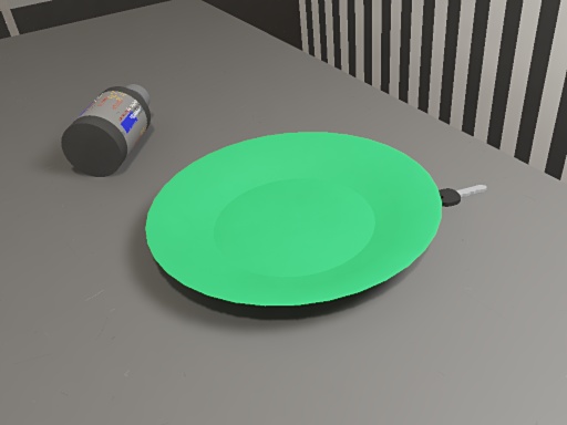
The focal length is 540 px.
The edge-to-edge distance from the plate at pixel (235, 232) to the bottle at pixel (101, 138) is 0.070 m.
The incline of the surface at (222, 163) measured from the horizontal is 27°.
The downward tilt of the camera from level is 36°.
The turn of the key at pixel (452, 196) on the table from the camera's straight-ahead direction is 78°.
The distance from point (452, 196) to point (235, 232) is 0.168 m.
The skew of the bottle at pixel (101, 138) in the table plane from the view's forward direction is 12°.
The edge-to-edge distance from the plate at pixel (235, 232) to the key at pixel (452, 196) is 0.020 m.
